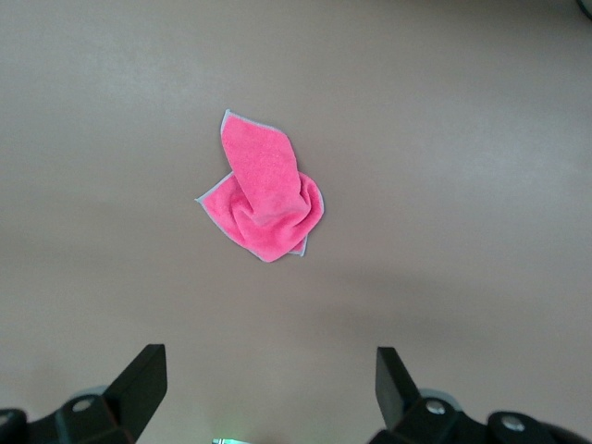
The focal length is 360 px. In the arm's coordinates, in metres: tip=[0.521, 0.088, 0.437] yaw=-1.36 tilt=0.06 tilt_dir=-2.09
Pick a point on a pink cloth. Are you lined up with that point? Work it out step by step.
Pink cloth: pixel (265, 205)
Spot straight below the gripper: (278, 220)
Offset right in the image: about -0.018 m
Offset up in the image: about 0.026 m
Image right, in the arm's axes = (cos(yaw), sin(yaw)) = (cos(-1.36), sin(-1.36)) = (0.209, -0.978)
Image up, in the arm's axes = (-sin(yaw), cos(yaw)) = (0.978, 0.209)
Move = offset right * image right + offset up * image up = -0.018 * (0.209, -0.978) + 0.026 * (0.978, 0.209) = (0.022, 0.023) m
Goal = tip + move = (0.521, 0.088) + (0.022, 0.023) = (0.543, 0.111) m
Distance to move = sqrt(0.022^2 + 0.023^2) = 0.032 m
Lined up (within 0.02 m)? 0.032 >= 0.02, so no
